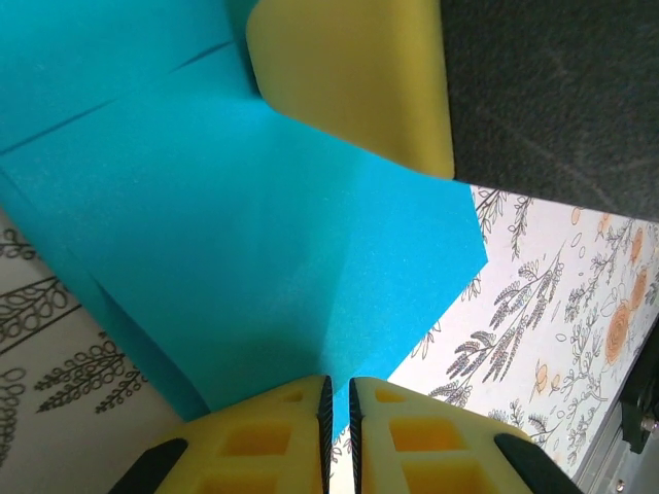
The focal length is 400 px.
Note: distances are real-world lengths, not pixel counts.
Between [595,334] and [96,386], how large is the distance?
246 millimetres

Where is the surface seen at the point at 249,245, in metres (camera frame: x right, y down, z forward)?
(-0.016, 0.000, 0.077)

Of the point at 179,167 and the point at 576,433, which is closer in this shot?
the point at 179,167

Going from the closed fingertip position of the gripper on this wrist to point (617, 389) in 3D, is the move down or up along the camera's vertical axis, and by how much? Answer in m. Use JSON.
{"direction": "down", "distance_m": 0.063}

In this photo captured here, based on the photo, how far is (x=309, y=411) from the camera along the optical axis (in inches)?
2.84

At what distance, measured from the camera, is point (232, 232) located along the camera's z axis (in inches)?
2.95

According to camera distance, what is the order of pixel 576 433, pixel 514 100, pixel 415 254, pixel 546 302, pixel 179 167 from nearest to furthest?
pixel 514 100
pixel 179 167
pixel 415 254
pixel 546 302
pixel 576 433

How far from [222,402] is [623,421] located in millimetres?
335

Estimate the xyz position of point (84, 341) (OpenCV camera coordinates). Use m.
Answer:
(-0.039, 0.015, 0.063)

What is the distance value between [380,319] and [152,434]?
57 mm

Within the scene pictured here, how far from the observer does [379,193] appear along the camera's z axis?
9.7cm

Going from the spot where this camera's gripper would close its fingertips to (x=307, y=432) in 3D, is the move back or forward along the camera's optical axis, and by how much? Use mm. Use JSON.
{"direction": "back", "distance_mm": 28}

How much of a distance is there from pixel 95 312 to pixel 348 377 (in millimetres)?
59

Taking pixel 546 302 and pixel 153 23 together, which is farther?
pixel 546 302

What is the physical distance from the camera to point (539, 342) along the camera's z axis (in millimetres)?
175

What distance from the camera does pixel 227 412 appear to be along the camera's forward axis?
7.3 cm

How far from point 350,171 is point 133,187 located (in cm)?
4.5

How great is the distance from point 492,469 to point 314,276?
4.9cm

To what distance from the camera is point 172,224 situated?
6.8cm

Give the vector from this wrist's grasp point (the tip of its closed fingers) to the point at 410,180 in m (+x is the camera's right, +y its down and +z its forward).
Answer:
(0.018, -0.052, 0.010)

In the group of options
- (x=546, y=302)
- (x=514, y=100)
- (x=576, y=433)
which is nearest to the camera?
(x=514, y=100)

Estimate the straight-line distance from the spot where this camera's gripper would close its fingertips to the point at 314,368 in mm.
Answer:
9

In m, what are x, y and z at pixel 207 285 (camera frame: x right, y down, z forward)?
(-0.023, 0.007, 0.074)

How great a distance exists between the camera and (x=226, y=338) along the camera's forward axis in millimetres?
77

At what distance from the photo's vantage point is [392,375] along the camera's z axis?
0.113 m

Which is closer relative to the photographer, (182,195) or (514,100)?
(514,100)

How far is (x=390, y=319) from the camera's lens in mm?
106
